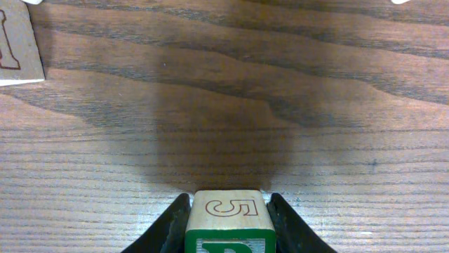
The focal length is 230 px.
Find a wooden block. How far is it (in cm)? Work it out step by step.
Position in the image: (229, 225)
Edges: (188, 221), (271, 221)
Apparent size = 271 - 188 = 83 px
True size ~ 2.8 cm
Depth = focal length * true size / apparent size = 230 * 2.8 / 83 = 7.8 cm
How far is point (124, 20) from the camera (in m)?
0.089
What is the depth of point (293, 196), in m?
0.105
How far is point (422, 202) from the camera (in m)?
0.107
